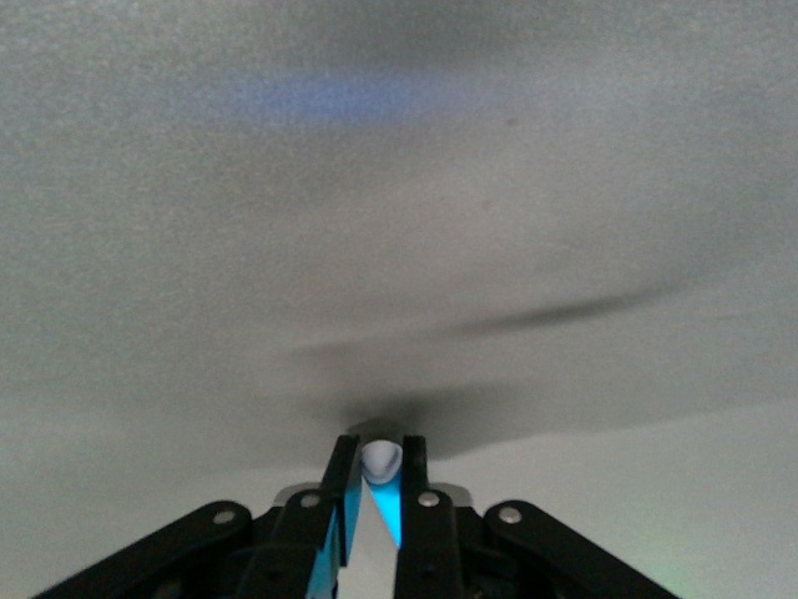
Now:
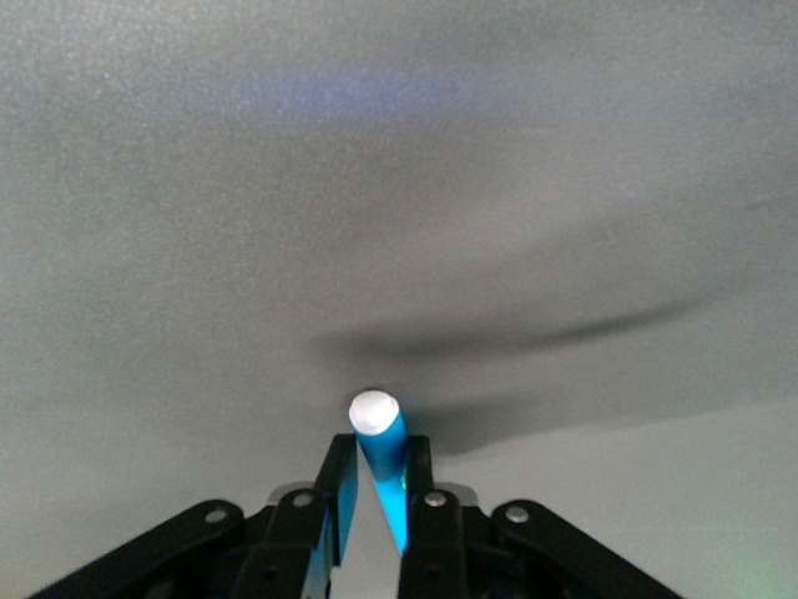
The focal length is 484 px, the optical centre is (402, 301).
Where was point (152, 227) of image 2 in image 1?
[181, 296]
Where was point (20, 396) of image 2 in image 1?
[9, 433]
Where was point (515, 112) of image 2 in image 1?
[541, 232]
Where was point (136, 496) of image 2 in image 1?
[117, 523]
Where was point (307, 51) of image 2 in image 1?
[362, 166]
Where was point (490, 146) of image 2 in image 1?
[515, 256]
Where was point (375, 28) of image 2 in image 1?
[430, 153]
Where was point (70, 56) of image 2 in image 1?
[126, 146]
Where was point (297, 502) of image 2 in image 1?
on the gripper
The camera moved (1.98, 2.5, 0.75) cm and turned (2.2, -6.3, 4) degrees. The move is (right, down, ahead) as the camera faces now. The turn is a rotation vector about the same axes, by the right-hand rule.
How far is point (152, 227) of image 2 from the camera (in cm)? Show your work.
Match in image 1: (181, 296)
Lens distortion: small
With the camera's turn undone = (181, 296) rotated by (-2.2, 6.3, -4) degrees = (243, 327)
Shift in y = 327 - 227 = 100 px
Pixels from centre = 327 - 301 = 26 px
Depth = (focal length * move down - pixels from centre * move ahead) / shift = (484 * 2.5 - 26 * 0.75) / 100 = (1210 - 19.5) / 100 = 1190.5 / 100 = 11.9 cm
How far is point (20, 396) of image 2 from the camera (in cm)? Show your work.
Match in image 1: (9, 433)
Lens distortion: small
With the camera's turn undone = (9, 433) rotated by (-2.2, 6.3, -4) degrees = (96, 466)
Shift in x = 96 - 20 = 76 px
Pixels from centre = 96 - 402 = -306 px
Depth = (focal length * move right - pixels from centre * move ahead) / shift = (484 * 1.98 - (-306) * 0.75) / 76 = (958.32 - (-229.5)) / 76 = 1187.82 / 76 = 15.6 cm
